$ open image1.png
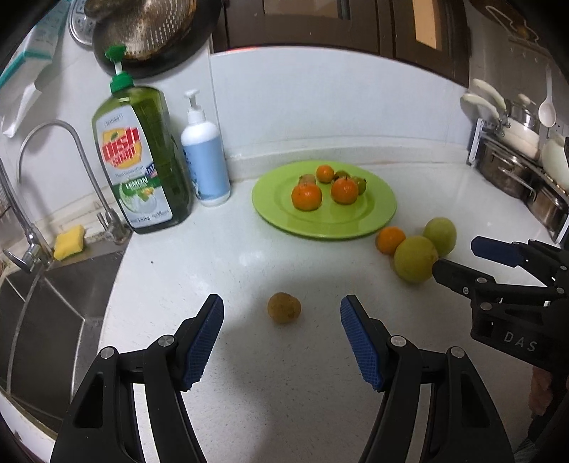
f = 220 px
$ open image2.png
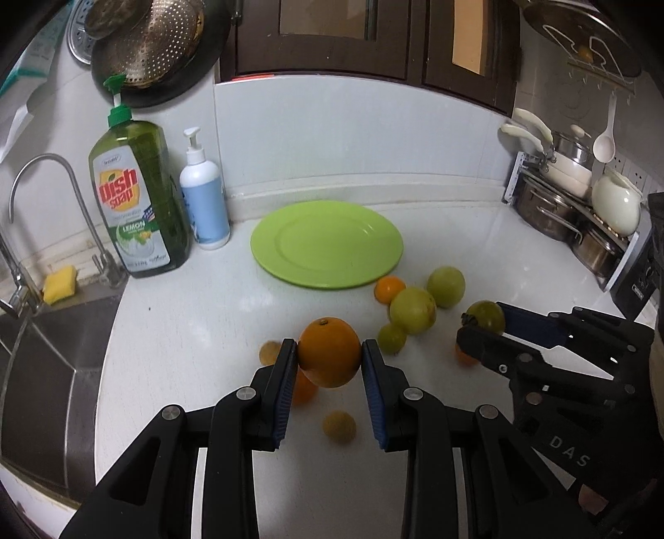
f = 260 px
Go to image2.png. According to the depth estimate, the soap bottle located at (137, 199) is 239 mm from the camera.
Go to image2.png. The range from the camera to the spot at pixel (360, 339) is 260 mm.
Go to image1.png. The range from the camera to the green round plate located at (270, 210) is 294 mm.
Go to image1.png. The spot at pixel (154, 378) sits 52 mm from the camera.
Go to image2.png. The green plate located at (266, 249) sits 343 mm from the camera.
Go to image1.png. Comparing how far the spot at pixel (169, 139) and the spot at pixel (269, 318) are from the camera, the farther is the spot at pixel (169, 139).
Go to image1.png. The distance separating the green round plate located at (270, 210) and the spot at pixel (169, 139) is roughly 181 mm.
